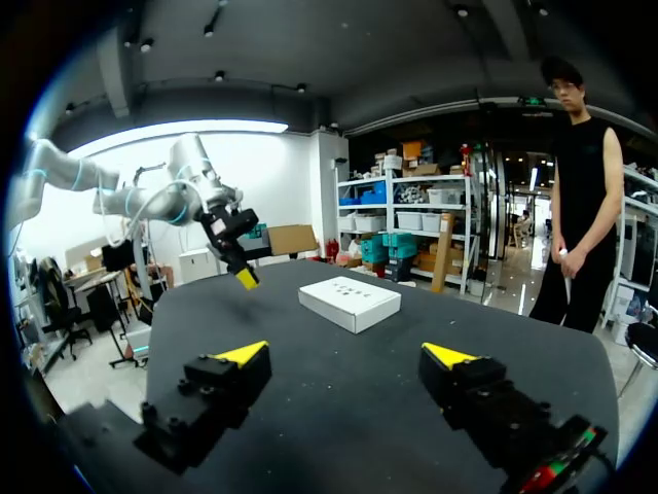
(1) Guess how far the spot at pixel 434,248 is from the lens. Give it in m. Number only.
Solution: 2.629
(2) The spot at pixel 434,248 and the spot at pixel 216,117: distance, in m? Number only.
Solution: 3.731
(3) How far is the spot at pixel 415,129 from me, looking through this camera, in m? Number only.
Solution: 3.425
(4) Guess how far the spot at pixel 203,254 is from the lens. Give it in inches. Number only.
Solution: 93.9
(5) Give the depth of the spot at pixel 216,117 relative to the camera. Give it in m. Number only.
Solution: 2.282
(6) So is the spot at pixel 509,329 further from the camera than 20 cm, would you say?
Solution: yes
